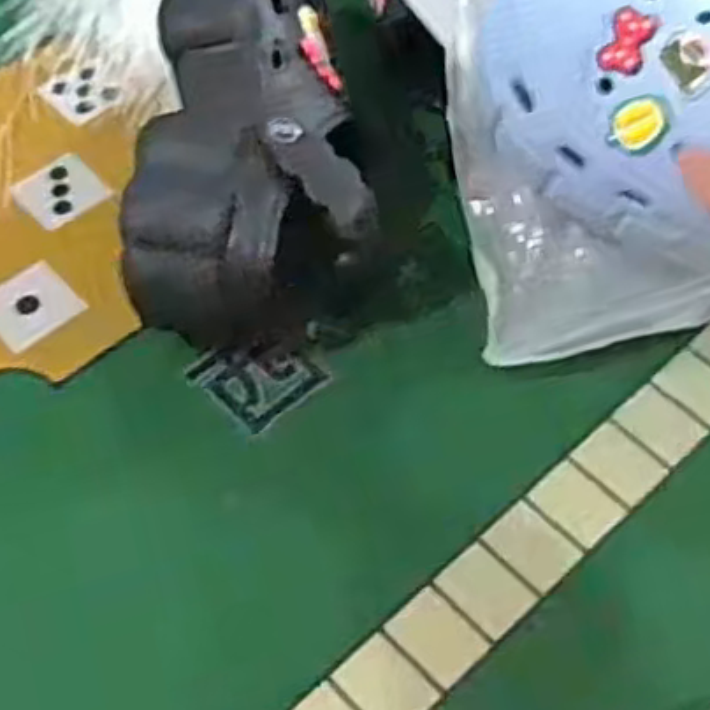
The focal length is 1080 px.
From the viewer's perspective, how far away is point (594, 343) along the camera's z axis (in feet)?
1.794

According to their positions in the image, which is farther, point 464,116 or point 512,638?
point 464,116

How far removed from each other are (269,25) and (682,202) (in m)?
0.224

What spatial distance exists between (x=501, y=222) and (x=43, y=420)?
0.829ft

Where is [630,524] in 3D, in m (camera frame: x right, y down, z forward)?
(0.129, 0.080, 0.501)

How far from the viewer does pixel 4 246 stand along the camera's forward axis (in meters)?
0.602

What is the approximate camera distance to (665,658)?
470 millimetres

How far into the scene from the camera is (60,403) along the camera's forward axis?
54.7cm

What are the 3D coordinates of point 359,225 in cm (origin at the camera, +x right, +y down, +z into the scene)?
(0.2, -6.0, 50.4)

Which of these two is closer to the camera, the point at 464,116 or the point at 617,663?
the point at 617,663

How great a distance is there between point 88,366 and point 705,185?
0.313 metres

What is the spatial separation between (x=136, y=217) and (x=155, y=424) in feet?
0.351

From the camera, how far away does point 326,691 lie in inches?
18.03

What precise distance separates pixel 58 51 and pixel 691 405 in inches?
17.25

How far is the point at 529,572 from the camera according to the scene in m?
0.486

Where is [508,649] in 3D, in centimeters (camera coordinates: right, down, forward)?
(6.7, 12.8, 46.7)

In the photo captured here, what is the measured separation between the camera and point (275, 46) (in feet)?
1.771

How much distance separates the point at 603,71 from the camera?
47.5 cm

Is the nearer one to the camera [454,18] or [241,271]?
[241,271]

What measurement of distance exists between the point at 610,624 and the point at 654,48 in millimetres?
255

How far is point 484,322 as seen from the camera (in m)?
0.539
